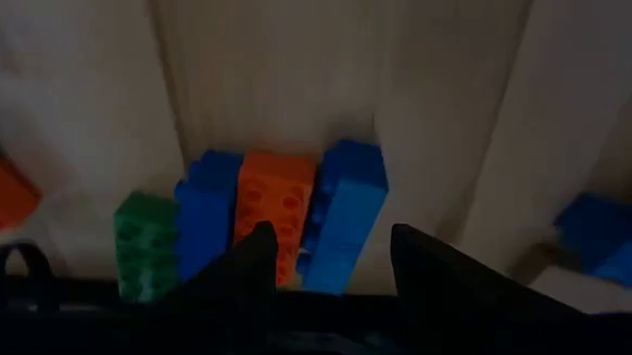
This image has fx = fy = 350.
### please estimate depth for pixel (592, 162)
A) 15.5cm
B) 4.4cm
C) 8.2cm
A

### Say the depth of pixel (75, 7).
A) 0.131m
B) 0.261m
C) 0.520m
A

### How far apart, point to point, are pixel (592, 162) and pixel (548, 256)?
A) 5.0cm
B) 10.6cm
A

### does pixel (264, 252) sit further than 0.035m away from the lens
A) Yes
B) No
A

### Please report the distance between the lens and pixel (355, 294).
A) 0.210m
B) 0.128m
A

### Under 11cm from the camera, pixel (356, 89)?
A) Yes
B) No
B

